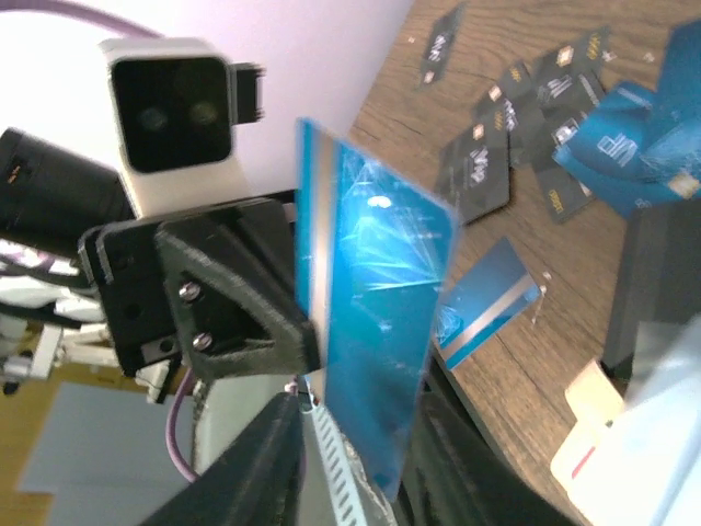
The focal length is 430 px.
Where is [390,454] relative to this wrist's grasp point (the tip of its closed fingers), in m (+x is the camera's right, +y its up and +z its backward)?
(0.009, -0.011, -0.007)

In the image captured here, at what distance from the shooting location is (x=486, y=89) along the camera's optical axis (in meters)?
0.348

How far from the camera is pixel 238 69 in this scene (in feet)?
0.542

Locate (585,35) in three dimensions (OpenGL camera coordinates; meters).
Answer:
(0.153, 0.146, -0.272)

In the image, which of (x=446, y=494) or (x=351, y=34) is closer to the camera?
(x=446, y=494)

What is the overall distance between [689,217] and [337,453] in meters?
0.309

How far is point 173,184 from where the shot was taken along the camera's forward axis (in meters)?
0.167

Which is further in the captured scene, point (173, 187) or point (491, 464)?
point (173, 187)

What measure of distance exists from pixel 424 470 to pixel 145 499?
3858mm

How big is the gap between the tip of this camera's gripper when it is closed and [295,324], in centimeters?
3.4

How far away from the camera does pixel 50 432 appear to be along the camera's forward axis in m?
3.417

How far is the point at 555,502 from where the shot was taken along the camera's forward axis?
20.4cm

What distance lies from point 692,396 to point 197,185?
0.673 ft

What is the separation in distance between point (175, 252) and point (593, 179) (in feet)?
0.716

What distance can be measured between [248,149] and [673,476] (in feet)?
1.967

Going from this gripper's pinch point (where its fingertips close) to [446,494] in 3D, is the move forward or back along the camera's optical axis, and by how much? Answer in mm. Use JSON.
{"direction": "back", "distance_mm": 33}

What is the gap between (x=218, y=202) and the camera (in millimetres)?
180

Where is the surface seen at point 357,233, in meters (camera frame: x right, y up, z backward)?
(0.002, 0.006, -0.091)

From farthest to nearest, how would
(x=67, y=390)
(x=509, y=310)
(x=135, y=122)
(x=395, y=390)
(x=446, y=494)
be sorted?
(x=67, y=390) → (x=509, y=310) → (x=135, y=122) → (x=395, y=390) → (x=446, y=494)

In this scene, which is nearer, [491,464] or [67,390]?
[491,464]

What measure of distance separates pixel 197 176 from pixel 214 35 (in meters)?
0.471

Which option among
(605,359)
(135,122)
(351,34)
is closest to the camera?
(135,122)

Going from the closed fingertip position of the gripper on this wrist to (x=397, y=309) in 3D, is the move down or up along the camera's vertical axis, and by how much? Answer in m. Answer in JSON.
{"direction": "up", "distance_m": 0.025}

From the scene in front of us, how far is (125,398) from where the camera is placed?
3.891m

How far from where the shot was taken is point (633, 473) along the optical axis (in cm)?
16.6

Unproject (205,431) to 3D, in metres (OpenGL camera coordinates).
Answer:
(-0.269, -0.317, -0.800)

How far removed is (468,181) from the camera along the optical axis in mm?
330
